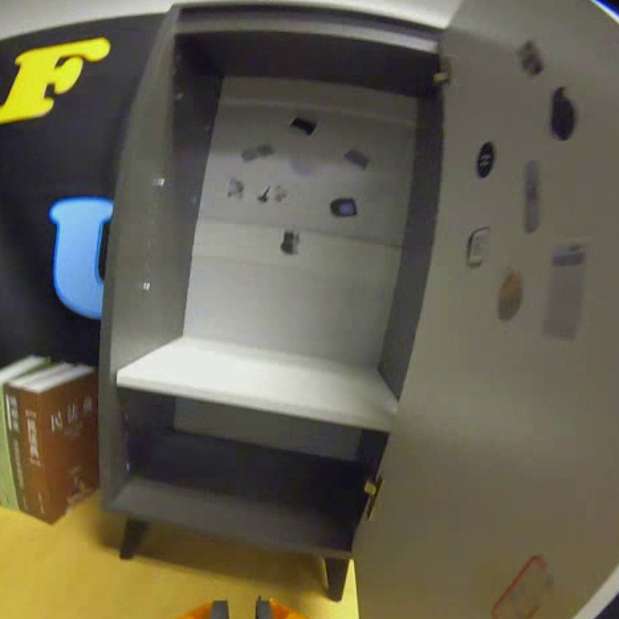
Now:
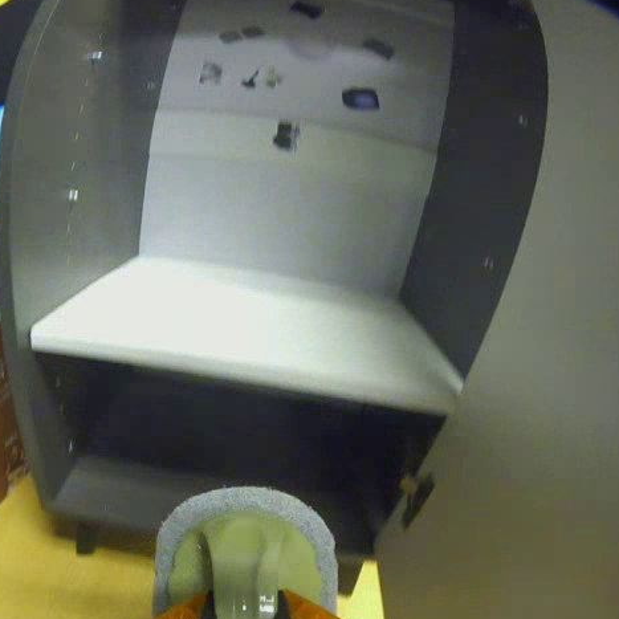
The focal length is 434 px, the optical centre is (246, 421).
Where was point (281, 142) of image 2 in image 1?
[286, 248]
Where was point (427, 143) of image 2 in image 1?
[394, 241]
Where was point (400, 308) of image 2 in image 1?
[376, 374]
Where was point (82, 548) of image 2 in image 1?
[124, 554]
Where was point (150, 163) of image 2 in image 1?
[194, 266]
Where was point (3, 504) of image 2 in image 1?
[61, 520]
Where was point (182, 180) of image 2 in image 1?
[217, 280]
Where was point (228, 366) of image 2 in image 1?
[245, 398]
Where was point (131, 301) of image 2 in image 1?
[182, 362]
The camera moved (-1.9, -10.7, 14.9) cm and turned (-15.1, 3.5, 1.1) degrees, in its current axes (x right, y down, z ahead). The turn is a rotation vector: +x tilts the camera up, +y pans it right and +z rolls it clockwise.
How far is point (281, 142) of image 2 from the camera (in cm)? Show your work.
Match in image 1: (286, 248)
Lens distortion: too large to triangulate
Depth by eye ≈ 38.9 cm
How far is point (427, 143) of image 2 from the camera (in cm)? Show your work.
Match in image 1: (394, 241)
Lens distortion: too large to triangulate
Depth by eye ≈ 36.2 cm
